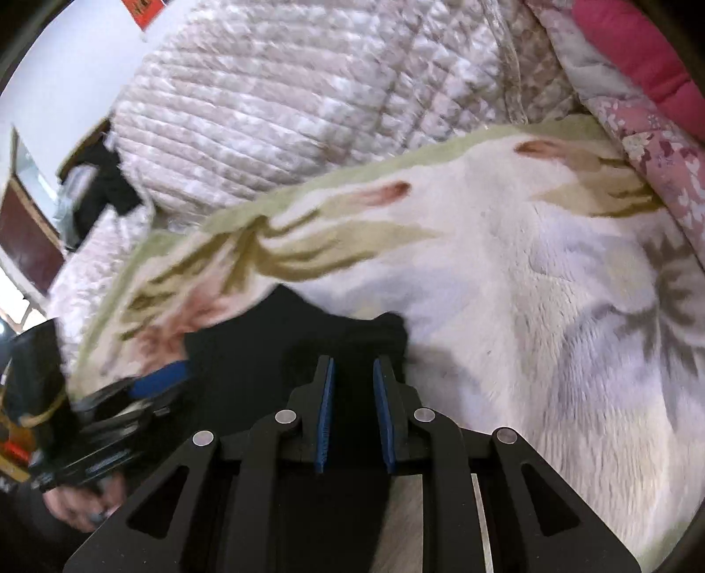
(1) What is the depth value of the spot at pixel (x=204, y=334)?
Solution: 21.4 centimeters
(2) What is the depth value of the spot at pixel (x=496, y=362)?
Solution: 12.5 centimeters
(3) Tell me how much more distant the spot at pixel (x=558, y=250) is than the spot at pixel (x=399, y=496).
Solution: 2.4 centimeters
